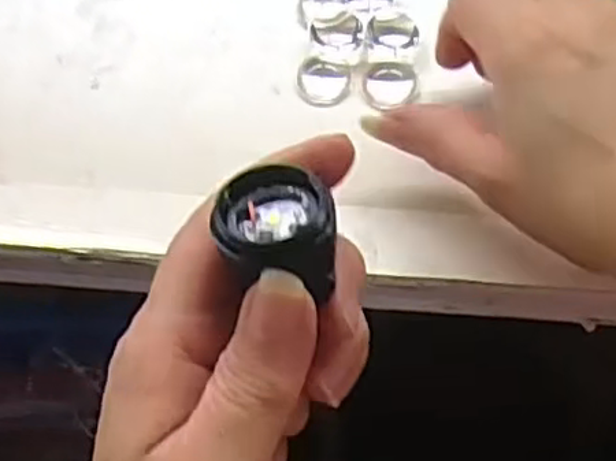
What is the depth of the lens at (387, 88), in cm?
32.9
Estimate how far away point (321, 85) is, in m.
0.325
